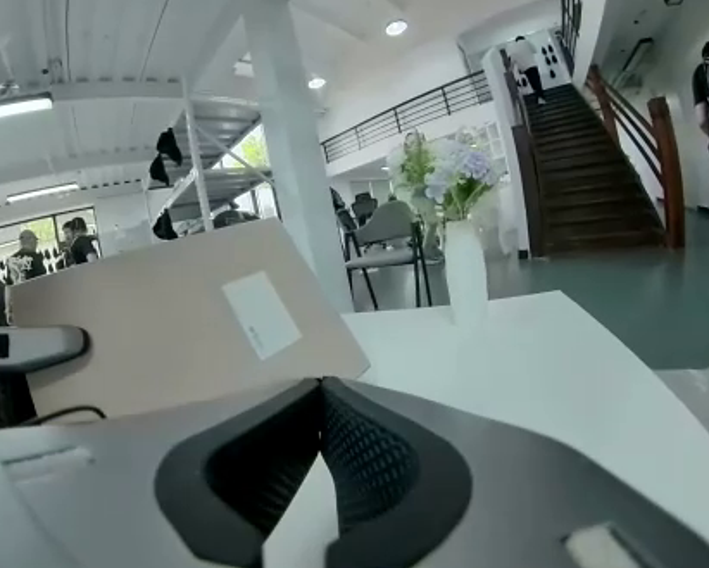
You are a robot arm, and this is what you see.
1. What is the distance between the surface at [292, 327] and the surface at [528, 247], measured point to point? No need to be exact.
2701 millimeters
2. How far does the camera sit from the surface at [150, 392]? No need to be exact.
188 millimeters
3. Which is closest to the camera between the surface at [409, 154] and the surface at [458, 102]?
the surface at [409, 154]
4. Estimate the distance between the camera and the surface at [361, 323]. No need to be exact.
642 millimeters
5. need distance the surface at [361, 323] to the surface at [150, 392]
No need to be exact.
495 millimeters
